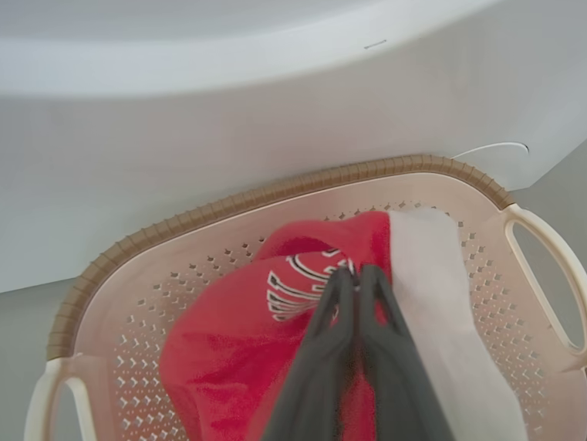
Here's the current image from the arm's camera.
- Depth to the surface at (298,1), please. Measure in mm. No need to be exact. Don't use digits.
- one hundred sixty millimetres
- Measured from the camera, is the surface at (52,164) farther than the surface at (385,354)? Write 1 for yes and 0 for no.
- 1
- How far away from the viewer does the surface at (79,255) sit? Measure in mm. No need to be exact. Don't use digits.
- three hundred two millimetres
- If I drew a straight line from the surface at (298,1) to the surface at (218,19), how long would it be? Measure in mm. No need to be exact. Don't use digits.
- thirty-four millimetres
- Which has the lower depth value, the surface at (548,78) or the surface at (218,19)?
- the surface at (218,19)
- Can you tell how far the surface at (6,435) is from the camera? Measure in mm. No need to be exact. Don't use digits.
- three hundred thirteen millimetres
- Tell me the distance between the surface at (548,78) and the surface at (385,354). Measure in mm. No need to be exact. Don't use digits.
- two hundred twenty-nine millimetres
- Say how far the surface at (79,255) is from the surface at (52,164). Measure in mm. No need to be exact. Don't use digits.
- one hundred sixteen millimetres
